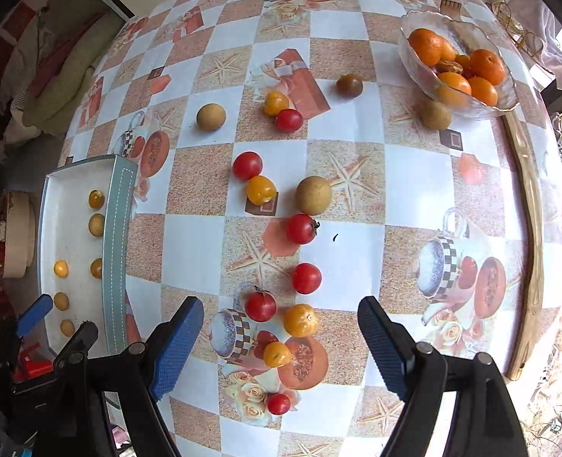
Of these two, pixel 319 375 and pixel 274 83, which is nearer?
pixel 319 375

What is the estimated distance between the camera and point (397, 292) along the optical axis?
15.9cm

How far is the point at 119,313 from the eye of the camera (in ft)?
0.649

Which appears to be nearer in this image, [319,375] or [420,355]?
[420,355]

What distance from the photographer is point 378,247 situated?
0.166 meters

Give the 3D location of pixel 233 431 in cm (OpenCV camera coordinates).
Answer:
(-5.0, 21.0, 17.4)

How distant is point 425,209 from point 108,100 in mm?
438

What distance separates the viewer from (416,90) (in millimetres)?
167

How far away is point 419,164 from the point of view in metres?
0.163

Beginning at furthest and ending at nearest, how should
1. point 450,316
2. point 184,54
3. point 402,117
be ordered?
point 184,54, point 402,117, point 450,316

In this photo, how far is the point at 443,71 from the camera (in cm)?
14.0

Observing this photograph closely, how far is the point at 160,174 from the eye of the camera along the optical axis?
21.2cm

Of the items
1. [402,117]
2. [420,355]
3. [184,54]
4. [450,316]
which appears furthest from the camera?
[184,54]

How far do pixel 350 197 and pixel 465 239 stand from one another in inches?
4.14

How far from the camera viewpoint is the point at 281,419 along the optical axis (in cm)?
16.6

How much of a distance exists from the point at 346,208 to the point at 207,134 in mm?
144

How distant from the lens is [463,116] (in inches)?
5.61

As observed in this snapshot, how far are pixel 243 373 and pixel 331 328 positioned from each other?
0.088 meters

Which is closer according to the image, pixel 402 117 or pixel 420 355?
pixel 420 355

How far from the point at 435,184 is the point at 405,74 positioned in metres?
0.116

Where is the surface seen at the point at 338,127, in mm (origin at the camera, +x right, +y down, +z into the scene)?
(47, -84, 180)

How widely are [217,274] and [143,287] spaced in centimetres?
9.2

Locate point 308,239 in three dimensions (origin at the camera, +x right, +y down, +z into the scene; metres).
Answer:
(0.019, 0.008, 0.163)
